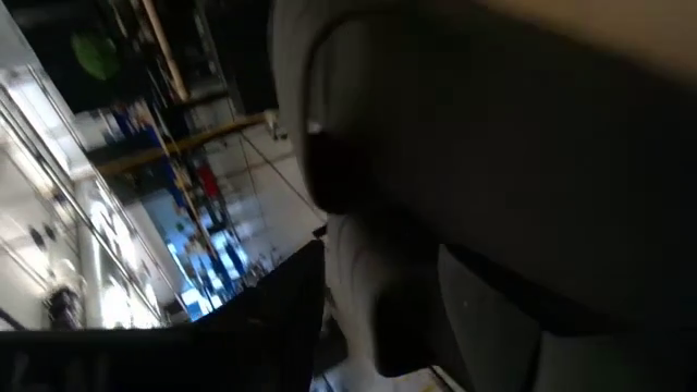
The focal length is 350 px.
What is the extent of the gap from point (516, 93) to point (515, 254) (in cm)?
4.9

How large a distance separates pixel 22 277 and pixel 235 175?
2.254 m

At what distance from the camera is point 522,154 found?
102 mm

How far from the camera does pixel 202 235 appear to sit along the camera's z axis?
445.9cm

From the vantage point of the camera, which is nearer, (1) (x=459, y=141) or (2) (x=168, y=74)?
(1) (x=459, y=141)

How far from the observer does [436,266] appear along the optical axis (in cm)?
13.1

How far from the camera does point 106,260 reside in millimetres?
4322

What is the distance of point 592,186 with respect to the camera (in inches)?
3.58

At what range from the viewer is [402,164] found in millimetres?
138

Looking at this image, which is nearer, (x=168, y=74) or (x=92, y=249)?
(x=168, y=74)

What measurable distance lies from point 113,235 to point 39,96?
5.733 ft

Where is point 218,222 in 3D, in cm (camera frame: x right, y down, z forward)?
(-169.3, 30.1, 449.6)

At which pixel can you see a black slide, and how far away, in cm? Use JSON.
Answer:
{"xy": [491, 142], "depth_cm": 10.8}

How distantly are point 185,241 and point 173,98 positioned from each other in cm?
236.6

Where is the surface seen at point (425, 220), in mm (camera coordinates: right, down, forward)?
(29, 8, 138)

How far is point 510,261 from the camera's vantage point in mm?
113

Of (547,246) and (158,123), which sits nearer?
(547,246)

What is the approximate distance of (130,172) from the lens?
245.8 centimetres
